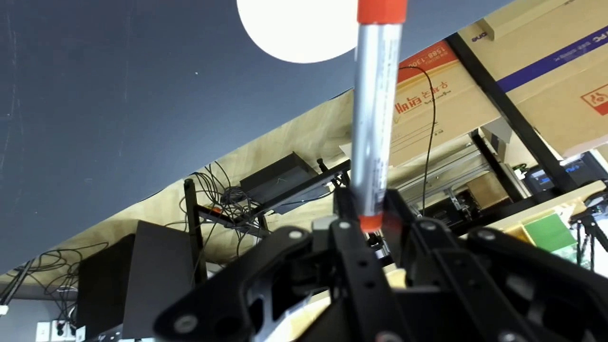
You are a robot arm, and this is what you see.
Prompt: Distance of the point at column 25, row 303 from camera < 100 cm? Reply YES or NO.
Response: NO

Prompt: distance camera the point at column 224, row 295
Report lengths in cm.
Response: Roughly 9.1 cm.

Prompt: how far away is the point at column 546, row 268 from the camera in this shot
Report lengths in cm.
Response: Maybe 10.2 cm.

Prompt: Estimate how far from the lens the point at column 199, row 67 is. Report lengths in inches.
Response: I'd say 12.8 in.

